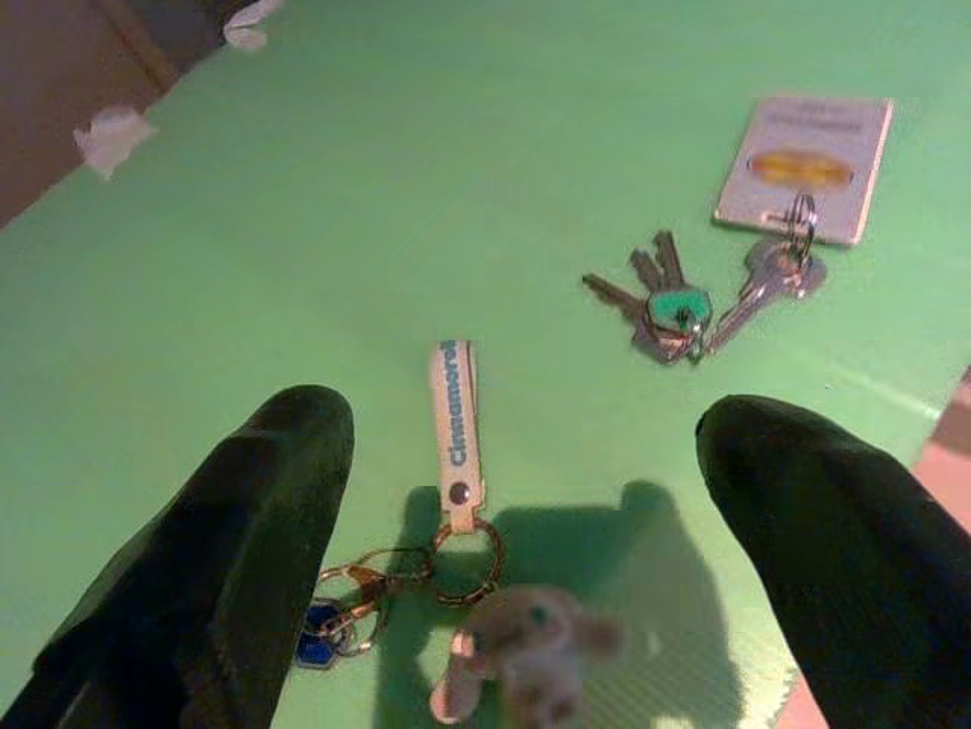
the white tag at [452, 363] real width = 1.5 cm.
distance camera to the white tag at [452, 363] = 23.8 cm.
